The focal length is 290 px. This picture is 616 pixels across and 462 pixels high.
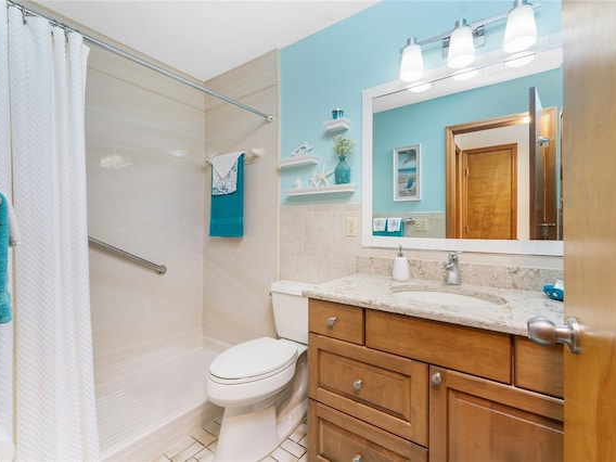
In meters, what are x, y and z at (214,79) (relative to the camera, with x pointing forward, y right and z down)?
(2.35, -0.75, -1.22)

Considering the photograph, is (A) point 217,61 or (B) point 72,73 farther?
(A) point 217,61

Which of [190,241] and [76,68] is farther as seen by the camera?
[190,241]

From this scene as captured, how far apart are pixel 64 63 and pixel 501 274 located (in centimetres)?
202

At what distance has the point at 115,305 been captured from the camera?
1.96 meters

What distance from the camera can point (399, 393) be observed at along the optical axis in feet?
3.15

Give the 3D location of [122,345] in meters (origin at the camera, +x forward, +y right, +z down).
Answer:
(1.98, -1.25, 0.77)

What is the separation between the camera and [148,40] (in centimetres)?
190

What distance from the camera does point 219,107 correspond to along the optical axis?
2322mm

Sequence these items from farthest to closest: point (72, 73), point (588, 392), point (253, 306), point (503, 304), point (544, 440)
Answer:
point (253, 306), point (72, 73), point (503, 304), point (544, 440), point (588, 392)

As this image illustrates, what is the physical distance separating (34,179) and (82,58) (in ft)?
1.88

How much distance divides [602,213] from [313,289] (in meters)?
0.94

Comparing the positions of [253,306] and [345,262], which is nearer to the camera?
[345,262]

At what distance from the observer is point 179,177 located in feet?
7.58

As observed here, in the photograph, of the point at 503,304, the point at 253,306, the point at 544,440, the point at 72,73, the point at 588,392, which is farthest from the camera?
the point at 253,306

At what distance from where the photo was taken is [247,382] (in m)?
1.25

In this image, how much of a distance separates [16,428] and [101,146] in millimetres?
1528

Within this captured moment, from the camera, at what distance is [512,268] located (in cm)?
118

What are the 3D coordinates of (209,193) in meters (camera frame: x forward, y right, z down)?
(2.44, -0.82, -0.31)

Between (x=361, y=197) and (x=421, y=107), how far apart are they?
54 cm

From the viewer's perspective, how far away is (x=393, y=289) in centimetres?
126

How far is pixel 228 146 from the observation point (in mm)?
2276

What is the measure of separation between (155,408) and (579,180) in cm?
210
